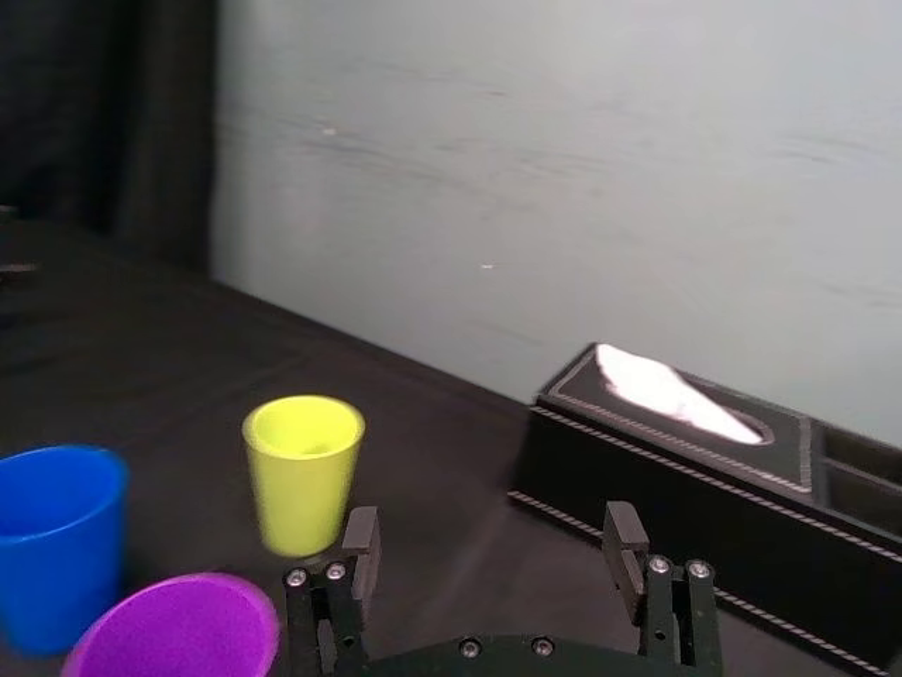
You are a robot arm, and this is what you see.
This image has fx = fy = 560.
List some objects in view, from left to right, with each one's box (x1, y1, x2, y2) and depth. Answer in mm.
1. blue cup: [0, 446, 128, 656]; 280 mm
2. purple cup: [62, 574, 279, 677]; 220 mm
3. yellow cup: [242, 395, 365, 557]; 353 mm
4. black tissue box: [509, 344, 902, 674]; 306 mm
5. white tissue: [596, 344, 762, 444]; 384 mm

